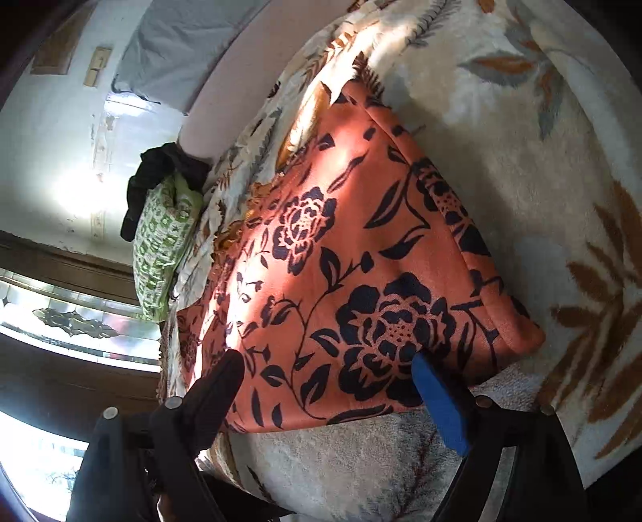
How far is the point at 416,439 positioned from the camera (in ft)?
0.37

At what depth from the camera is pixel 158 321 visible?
2.535 feet

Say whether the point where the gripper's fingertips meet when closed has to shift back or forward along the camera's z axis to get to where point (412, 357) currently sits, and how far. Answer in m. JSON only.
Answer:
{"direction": "back", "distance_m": 0.019}

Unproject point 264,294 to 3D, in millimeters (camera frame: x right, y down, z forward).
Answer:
(-56, 10, 224)

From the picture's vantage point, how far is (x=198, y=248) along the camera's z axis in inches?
22.99

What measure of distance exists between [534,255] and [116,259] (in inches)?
65.79

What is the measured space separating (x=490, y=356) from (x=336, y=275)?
9.9 centimetres

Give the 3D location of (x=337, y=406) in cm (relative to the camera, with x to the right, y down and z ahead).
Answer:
(0.7, 7.1, 13.0)

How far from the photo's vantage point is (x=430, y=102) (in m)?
0.14

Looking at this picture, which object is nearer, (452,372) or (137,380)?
(452,372)

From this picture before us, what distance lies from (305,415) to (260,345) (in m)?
0.07

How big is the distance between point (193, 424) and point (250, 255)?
212 mm

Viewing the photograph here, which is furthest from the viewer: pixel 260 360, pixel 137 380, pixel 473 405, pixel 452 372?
pixel 137 380

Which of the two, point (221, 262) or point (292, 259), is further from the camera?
point (221, 262)

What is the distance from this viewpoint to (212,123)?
502 mm

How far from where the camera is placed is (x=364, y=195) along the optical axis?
14.5 centimetres

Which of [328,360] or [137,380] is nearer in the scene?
[328,360]

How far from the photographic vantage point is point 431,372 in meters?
0.09

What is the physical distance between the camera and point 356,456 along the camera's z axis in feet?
0.45

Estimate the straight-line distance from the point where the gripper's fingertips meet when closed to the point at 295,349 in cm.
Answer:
4.1

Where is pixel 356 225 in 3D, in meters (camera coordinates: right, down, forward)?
(0.019, -0.035, 0.146)

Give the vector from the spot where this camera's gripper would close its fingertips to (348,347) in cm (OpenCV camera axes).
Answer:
(1.2, -0.1, 0.6)

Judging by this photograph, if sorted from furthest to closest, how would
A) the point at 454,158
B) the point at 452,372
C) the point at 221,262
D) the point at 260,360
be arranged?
the point at 221,262
the point at 260,360
the point at 454,158
the point at 452,372

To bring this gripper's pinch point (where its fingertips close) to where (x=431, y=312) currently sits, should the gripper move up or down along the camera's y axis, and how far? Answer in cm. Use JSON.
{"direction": "up", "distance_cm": 2.3}

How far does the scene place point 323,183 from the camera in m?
0.19

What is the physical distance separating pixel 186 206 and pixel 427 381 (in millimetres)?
688

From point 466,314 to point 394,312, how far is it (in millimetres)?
38
